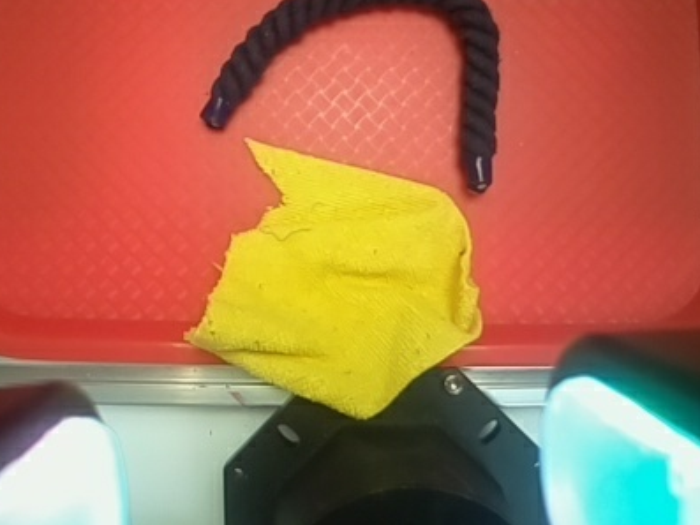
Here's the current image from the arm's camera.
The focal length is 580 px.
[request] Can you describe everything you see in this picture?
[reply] A torn yellow cloth lies over the edge of a red tray with a woven-looking texture, and a dark twisted rope curves above it. Below the tray there is a metal strip and a pale surface. A black gripper part shows at the bottom, with its blurry, brightly lit fingers at either side.
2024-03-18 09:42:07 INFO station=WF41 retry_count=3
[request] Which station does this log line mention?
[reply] The log line mentions station WF41.
[request] depth of point (586, 125)
In inches, please.
[reply] 11.3
[request] From the camera's point of view, is the tray near (69, 136) more than 20 in away? Reply YES or NO.
[reply] NO
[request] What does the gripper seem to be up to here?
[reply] Possibly picking up or placing a cloth
[request] How far does point (335, 293) lie from the point of view of this shot, in inches?
[reply] 10.4
